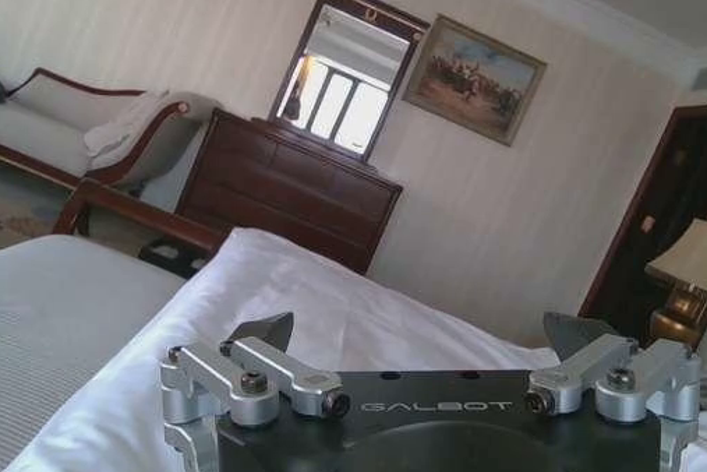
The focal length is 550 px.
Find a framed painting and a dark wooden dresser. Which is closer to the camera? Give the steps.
Framed painting: pixel (469, 78), depth ≈ 365.9 cm
Dark wooden dresser: pixel (258, 176), depth ≈ 316.1 cm
Depths: 316.1 < 365.9
Closer to the camera: dark wooden dresser
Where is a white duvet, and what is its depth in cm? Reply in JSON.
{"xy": [98, 465], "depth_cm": 54.3}
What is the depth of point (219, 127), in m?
3.12
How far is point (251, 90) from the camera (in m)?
3.55
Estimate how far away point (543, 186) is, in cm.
378.7
